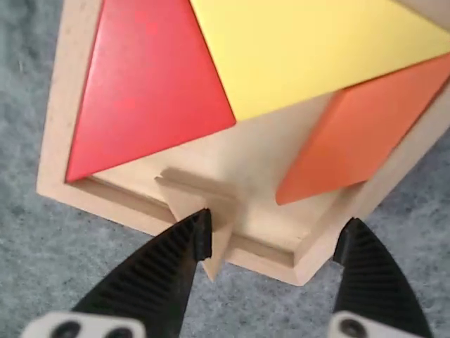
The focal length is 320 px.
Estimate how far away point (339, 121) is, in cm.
10.8
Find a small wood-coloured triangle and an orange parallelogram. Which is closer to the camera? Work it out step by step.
Small wood-coloured triangle: at (200, 205), depth: about 13.2 cm
Orange parallelogram: at (359, 134), depth: about 11.0 cm
Compare the depths: 11.0 < 13.2
Closer: orange parallelogram
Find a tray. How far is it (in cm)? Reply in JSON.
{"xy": [62, 176], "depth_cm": 12.3}
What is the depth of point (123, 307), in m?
0.079
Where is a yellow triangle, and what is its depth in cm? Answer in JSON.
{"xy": [310, 50], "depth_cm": 9.6}
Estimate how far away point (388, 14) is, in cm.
9.1
